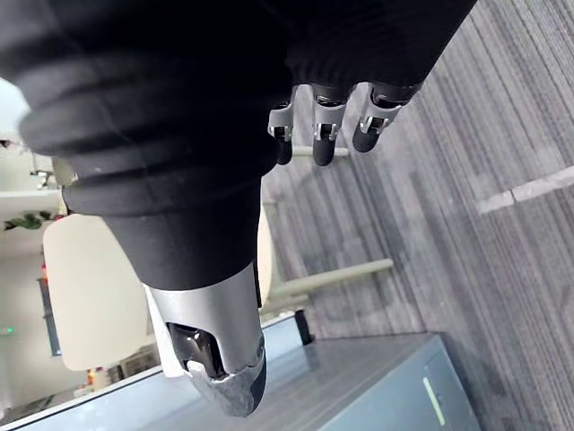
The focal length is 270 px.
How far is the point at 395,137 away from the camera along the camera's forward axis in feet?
2.349

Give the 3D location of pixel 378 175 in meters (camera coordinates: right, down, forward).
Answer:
(0.281, -0.141, 0.769)

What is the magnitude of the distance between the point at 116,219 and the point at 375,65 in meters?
0.083

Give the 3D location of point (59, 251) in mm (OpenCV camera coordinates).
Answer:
(-572, 69, 719)

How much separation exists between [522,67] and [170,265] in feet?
2.385

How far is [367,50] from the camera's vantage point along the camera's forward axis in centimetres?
7.4

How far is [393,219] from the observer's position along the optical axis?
0.749 meters

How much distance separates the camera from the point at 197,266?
62 millimetres

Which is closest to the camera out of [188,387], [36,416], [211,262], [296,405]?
[211,262]

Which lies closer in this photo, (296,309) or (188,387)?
(188,387)

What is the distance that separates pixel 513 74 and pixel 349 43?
67.1 cm

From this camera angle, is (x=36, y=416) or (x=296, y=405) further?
(x=36, y=416)

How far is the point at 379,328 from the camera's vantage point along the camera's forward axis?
821 mm

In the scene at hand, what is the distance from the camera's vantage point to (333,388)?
54.0 centimetres

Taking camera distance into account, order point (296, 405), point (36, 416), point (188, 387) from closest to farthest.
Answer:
point (296, 405) → point (36, 416) → point (188, 387)

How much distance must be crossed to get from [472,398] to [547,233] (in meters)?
0.419

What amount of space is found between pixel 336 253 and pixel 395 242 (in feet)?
0.708

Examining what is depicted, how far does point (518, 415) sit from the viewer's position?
570mm

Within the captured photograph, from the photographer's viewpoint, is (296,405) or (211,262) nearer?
(211,262)

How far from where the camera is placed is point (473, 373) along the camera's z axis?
63.3 centimetres

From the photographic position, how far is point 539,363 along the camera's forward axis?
1.758 ft

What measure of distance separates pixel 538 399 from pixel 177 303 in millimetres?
804

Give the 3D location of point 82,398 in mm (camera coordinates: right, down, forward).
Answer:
(-501, 442, 697)
